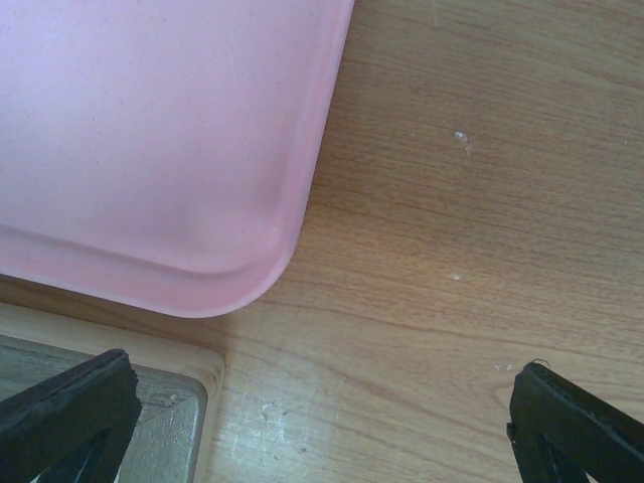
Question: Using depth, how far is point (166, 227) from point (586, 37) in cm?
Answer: about 15.1cm

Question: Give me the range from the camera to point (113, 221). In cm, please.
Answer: about 13.5cm

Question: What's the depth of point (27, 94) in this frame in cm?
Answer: about 12.9cm

